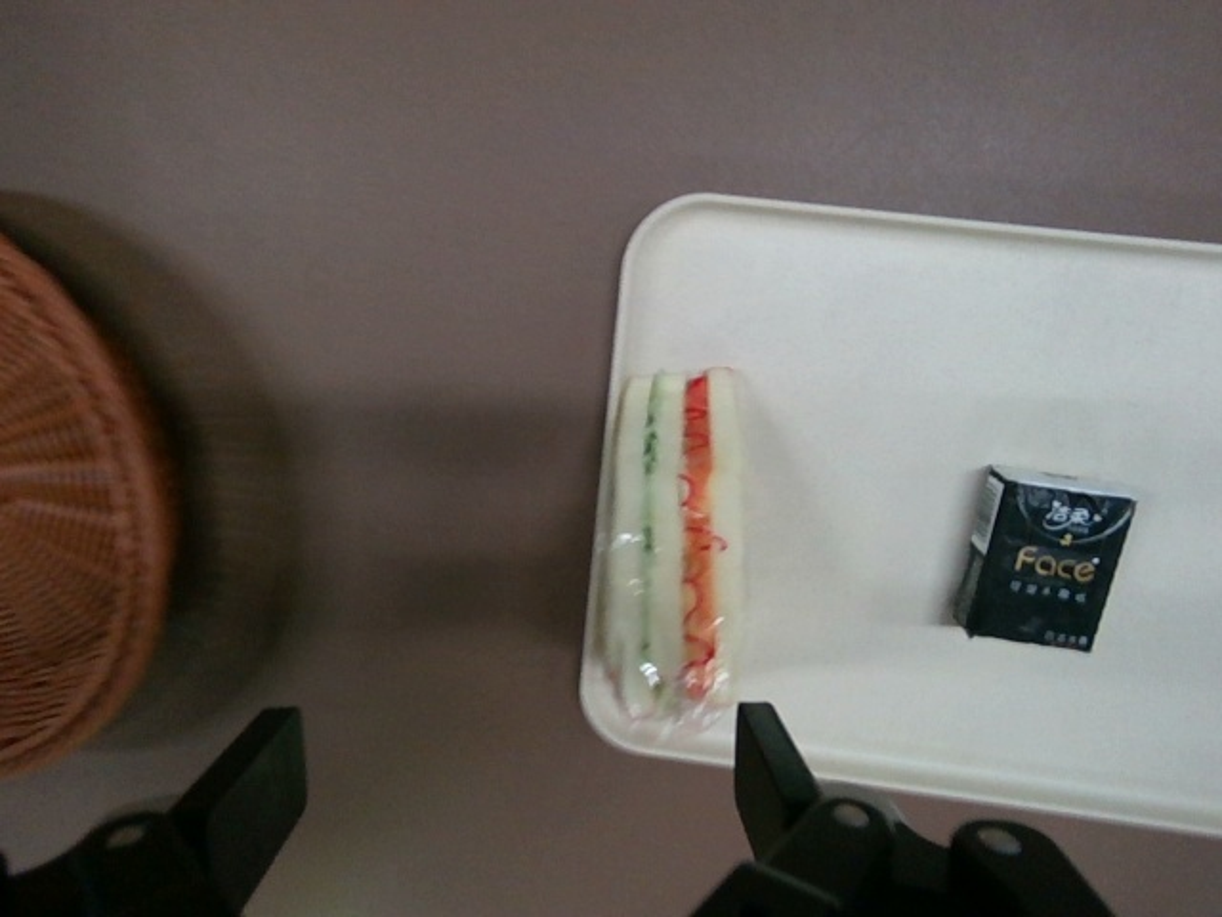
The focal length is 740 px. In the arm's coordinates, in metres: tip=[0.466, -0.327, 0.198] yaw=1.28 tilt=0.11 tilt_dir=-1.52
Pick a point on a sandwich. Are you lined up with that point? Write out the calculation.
Sandwich: pixel (669, 549)
Where the gripper would land: (623, 518)
Offset right in the picture ≈ 0.020 m
Offset up in the picture ≈ -0.010 m
Picture right, in the arm's axes = (cos(yaw), sin(yaw)) = (cos(1.28), sin(1.28)) = (0.287, 0.958)
Picture up, in the arm's axes = (-sin(yaw), cos(yaw)) = (-0.958, 0.287)
Move = offset right · picture right + offset up · picture up = 0.020 · (0.287, 0.958) + (-0.010) · (-0.958, 0.287) = (0.015, 0.016) m
Target = tip + move = (0.466, -0.327) + (0.015, 0.016) = (0.481, -0.311) m
Length of the move = √(0.015² + 0.016²) = 0.022 m
Lined up (within 0.02 m)? 0.022 ≥ 0.02, so no
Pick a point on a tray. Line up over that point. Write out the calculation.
Tray: pixel (898, 306)
Where the gripper would land: (623, 518)
Offset right in the picture ≈ 0.117 m
Offset up in the picture ≈ 0.086 m
Picture right, in the arm's axes = (cos(yaw), sin(yaw)) = (cos(1.28), sin(1.28)) = (0.287, 0.958)
Picture up, in the arm's axes = (-sin(yaw), cos(yaw)) = (-0.958, 0.287)
Move = offset right · picture right + offset up · picture up = 0.117 · (0.287, 0.958) + 0.086 · (-0.958, 0.287) = (-0.049, 0.137) m
Target = tip + move = (0.466, -0.327) + (-0.049, 0.137) = (0.417, -0.190) m
Length of the move = √((-0.049)² + 0.137²) = 0.145 m
Lined up before moving (within 0.02 m)? 0.145 ≥ 0.02, so no
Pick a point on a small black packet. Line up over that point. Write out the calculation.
Small black packet: pixel (1045, 558)
Where the gripper would land: (623, 518)
Offset right in the picture ≈ 0.177 m
Offset up in the picture ≈ -0.018 m
Picture right, in the arm's axes = (cos(yaw), sin(yaw)) = (cos(1.28), sin(1.28)) = (0.287, 0.958)
Picture up, in the arm's axes = (-sin(yaw), cos(yaw)) = (-0.958, 0.287)
Move = offset right · picture right + offset up · picture up = 0.177 · (0.287, 0.958) + (-0.018) · (-0.958, 0.287) = (0.068, 0.164) m
Target = tip + move = (0.466, -0.327) + (0.068, 0.164) = (0.534, -0.163) m
Length of the move = √(0.068² + 0.164²) = 0.178 m
Lined up before moving (within 0.02 m)? 0.178 ≥ 0.02, so no
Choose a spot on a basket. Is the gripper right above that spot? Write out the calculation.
Basket: pixel (67, 554)
Where the gripper would land: (623, 518)
Offset right in the picture ≈ -0.281 m
Offset up in the picture ≈ -0.029 m
Picture right, in the arm's axes = (cos(yaw), sin(yaw)) = (cos(1.28), sin(1.28)) = (0.287, 0.958)
Picture up, in the arm's axes = (-sin(yaw), cos(yaw)) = (-0.958, 0.287)
Move = offset right · picture right + offset up · picture up = -0.281 · (0.287, 0.958) + (-0.029) · (-0.958, 0.287) = (-0.053, -0.278) m
Target = tip + move = (0.466, -0.327) + (-0.053, -0.278) = (0.413, -0.605) m
Length of the move = √((-0.053)² + (-0.278)²) = 0.283 m
Lined up (within 0.02 m)? 0.283 ≥ 0.02, so no
